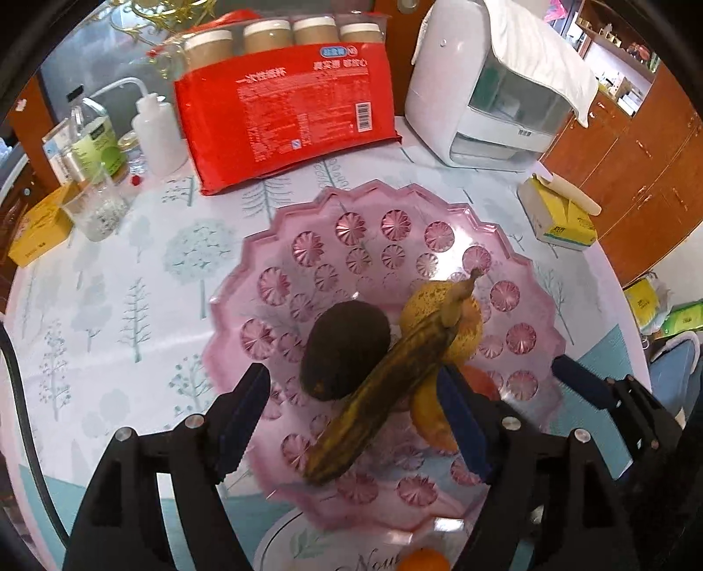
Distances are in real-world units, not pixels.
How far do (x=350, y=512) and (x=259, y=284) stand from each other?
0.545 feet

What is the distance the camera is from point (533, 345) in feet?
0.645

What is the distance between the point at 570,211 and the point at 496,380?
0.303m

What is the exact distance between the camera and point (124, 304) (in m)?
0.218

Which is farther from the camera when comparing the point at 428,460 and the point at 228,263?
the point at 228,263

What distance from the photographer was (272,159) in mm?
277

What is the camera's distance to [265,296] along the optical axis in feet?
0.637

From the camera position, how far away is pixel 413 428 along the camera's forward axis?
7.87 inches

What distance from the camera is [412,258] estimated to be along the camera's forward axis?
0.252 metres

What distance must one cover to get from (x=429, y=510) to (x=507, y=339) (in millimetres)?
161

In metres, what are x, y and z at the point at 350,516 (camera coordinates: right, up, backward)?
(0.000, -0.128, -0.120)

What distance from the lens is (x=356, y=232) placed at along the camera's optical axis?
0.238m

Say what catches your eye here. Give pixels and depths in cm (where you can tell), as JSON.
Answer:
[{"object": "banana", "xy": [387, 387], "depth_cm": 16.3}, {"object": "fruit tray", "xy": [281, 246], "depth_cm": 20.4}, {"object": "small orange fruit", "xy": [424, 562]}]

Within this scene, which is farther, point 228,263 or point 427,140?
point 427,140

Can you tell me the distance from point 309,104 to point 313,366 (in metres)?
0.282

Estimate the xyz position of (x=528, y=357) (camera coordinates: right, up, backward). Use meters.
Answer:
(0.157, -0.052, -0.196)

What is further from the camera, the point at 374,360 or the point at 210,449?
the point at 374,360

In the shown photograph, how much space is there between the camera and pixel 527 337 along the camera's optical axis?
0.203 meters
